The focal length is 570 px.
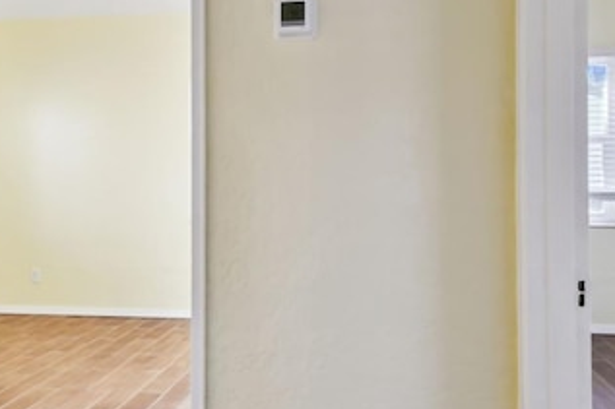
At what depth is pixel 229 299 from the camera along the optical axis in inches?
63.7

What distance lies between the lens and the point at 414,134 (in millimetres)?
1541

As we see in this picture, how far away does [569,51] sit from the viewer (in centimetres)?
138

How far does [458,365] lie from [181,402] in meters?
1.98

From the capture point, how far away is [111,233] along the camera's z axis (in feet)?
16.2

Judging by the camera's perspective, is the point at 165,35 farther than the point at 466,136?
Yes

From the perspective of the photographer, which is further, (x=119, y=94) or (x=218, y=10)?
(x=119, y=94)

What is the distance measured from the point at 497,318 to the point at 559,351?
17 cm

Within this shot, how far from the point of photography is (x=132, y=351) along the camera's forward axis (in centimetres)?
398

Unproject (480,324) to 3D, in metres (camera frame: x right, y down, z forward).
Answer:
(0.47, 0.32, 1.54)

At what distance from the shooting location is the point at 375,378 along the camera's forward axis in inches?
62.3

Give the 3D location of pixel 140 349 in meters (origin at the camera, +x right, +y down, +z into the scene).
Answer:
(-1.17, 1.01, 4.02)

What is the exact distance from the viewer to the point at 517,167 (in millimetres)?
1475

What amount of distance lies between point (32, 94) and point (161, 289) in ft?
6.72

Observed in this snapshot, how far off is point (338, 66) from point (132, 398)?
2383 mm

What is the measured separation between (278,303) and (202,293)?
0.22 metres

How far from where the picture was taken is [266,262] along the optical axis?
1.60 metres

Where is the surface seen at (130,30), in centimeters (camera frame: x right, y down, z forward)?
(-150, -149, 479)

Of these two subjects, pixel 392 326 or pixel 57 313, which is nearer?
pixel 392 326

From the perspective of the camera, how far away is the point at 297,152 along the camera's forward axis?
1.58m

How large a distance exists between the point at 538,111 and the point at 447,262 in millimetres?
459
